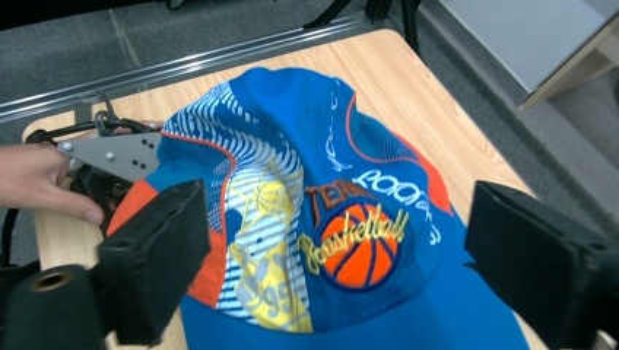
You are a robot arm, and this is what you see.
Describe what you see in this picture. A mostly blue fabric item with orange, striped and mesh panels and a basketball design lies on a light wood-patterned surface, with a flat blue material under it. Dark gripper jaws frame the view, and a person's hand is at the left near some metal parts and cables. Grey flooring shows in the background.
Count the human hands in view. There is one human hand in view.
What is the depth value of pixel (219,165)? 16.8cm, roughly.
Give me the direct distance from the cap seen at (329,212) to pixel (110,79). Just about 139.8cm.
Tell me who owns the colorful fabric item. Can't tell from the photo.
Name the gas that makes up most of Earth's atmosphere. Nitrogen.
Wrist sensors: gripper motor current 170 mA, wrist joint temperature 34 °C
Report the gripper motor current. The gripper motor current is 170 mA.
